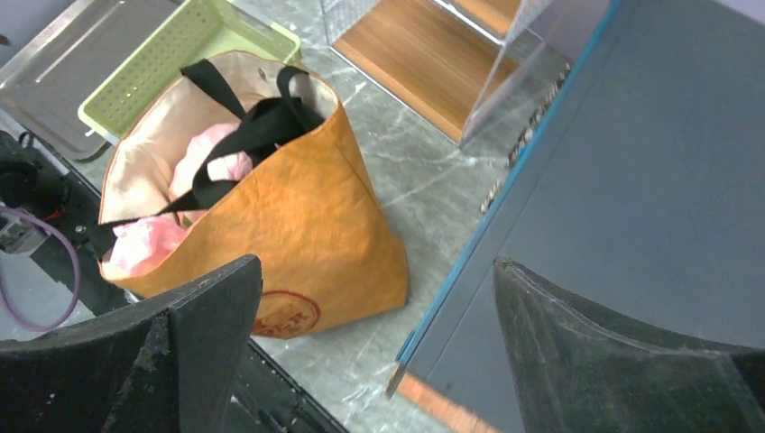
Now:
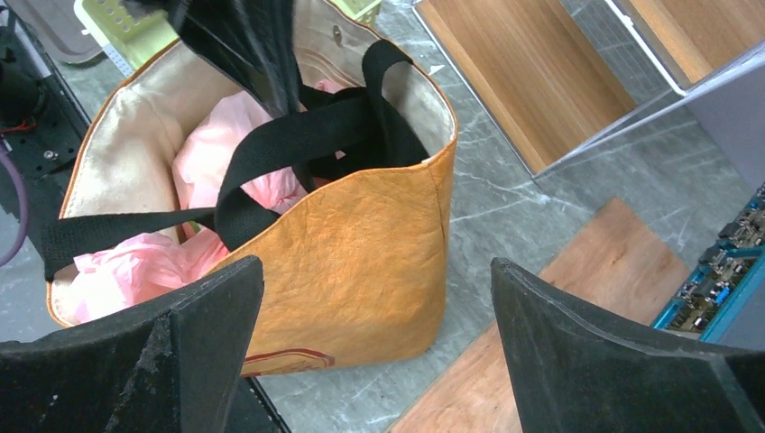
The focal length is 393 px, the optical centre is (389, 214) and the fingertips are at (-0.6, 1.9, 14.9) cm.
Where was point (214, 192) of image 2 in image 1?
[190, 181]
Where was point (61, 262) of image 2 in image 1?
[104, 248]
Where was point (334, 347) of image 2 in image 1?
[310, 289]
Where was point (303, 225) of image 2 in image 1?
[255, 189]
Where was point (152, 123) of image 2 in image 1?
[148, 163]
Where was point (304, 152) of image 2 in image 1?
[244, 144]
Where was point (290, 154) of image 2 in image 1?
[236, 148]
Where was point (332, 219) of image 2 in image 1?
[276, 184]
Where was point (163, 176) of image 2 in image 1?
[161, 198]
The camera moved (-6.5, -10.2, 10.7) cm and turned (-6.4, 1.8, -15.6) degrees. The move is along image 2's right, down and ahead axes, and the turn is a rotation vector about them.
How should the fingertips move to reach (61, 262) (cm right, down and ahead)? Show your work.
Match in image 1: (104, 248)
Lens distortion: small
Corrected for the turn = (104, 248) rotated by (6.4, -1.8, 15.6) degrees = (90, 123)
Shift in y = 123 − 262 = -139 px
Pixels from centre = 123 − 214 = -91 px
Depth = (focal length × move down − pixels from centre × move ahead) ÷ shift = (393 × (-10.2) − (-91) × 10.7) ÷ (-139) = (-4008.6 − (-973.7)) ÷ (-139) = -3034.9 ÷ (-139) = 21.8 cm
Right of the camera ≈ -18.5 cm
Down from the camera ≈ 2.7 cm
Offset = (right, down, depth) − fingertips = (-18.5, 2.7, 21.8) − (-0.6, 1.9, 14.9) = (-17.9, 0.8, 6.9) cm
Would the fingertips close on that exact spot? no
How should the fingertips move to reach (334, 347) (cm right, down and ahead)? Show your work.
Match in image 1: (310, 289)
Lens distortion: small
Corrected for the turn = (310, 289) rotated by (6.4, -1.8, 15.6) degrees = (287, 220)
Shift in y = 220 − 347 = -127 px
Pixels from centre = 220 − 214 = 6 px
Depth = (focal length × move down − pixels from centre × move ahead) ÷ shift = (393 × (-10.2) − 6 × 10.7) ÷ (-127) = (-4008.6 − 64.2) ÷ (-127) = -4072.8 ÷ (-127) = 32.1 cm
Right of the camera = (x − centre x) × depth ÷ focal length = (334 − 389) × 32.1 ÷ 393 = -4.5 cm
Down from the camera = (y − centre y) × depth ÷ focal length = (347 − 214) × 32.1 ÷ 393 = 10.9 cm
Offset = (right, down, depth) − fingertips = (-4.5, 10.9, 32.1) − (-0.6, 1.9, 14.9) = (-3.9, 9.0, 17.2) cm
Would the fingertips close on that exact spot? no
